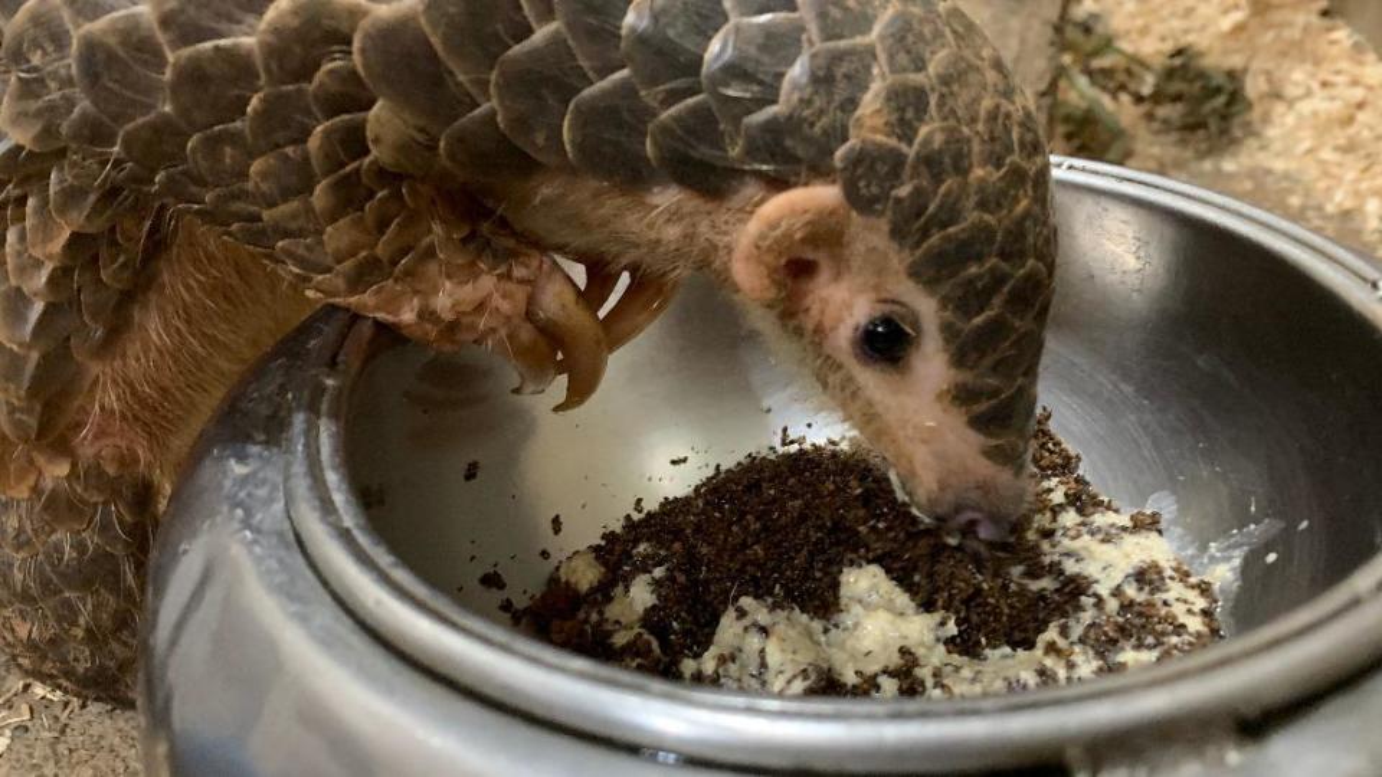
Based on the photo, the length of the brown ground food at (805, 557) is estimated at 14cm.
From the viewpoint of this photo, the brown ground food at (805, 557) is 46cm away.
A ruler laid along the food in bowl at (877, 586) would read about 16cm.
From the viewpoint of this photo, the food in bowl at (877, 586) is 45cm away.
